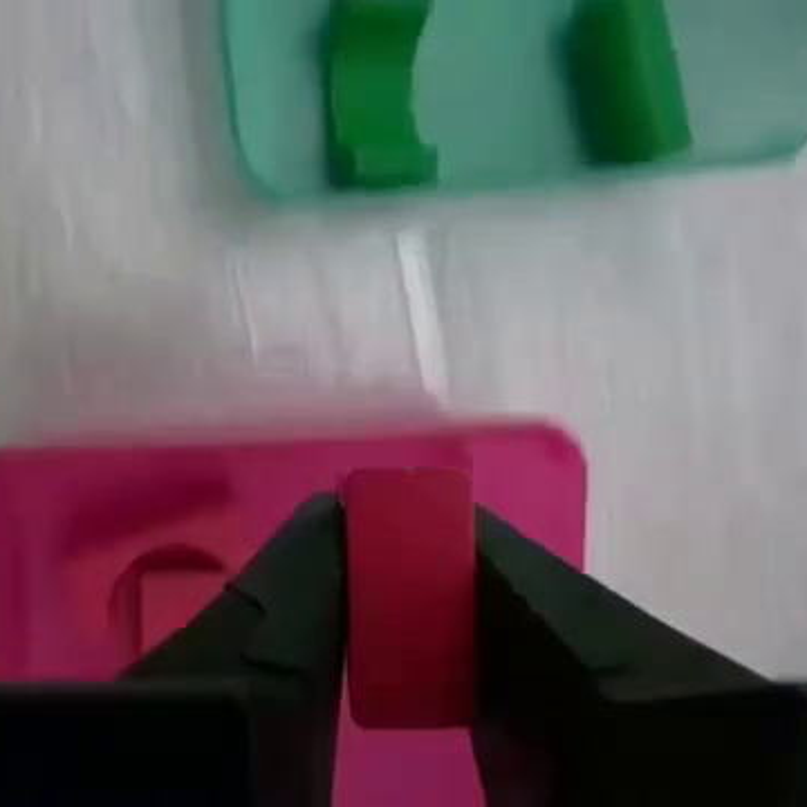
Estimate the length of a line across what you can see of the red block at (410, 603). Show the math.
True span ≈ 3.0 cm
Edge pixels: (405, 470), (416, 729)
Apparent span = √((416 − 405)² + (729 − 470)²) = 259 px
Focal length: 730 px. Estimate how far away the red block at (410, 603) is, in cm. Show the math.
Depth = focal length × true span / apparent span = 730 × 3.0 / 259 = 8.5 cm
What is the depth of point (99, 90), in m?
0.249
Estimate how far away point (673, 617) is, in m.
0.323
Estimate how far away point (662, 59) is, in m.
0.255
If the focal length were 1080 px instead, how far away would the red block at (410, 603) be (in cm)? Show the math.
Depth = focal length × true span / apparent span = 1080 × 3.0 / 259 = 12.5 cm
